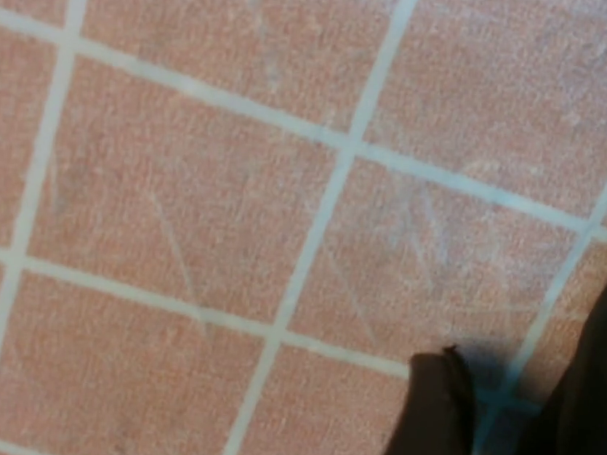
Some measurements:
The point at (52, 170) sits 4in from the camera.
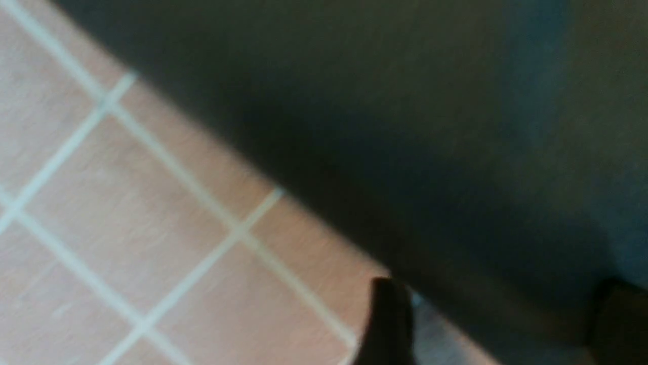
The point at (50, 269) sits 5in from the camera.
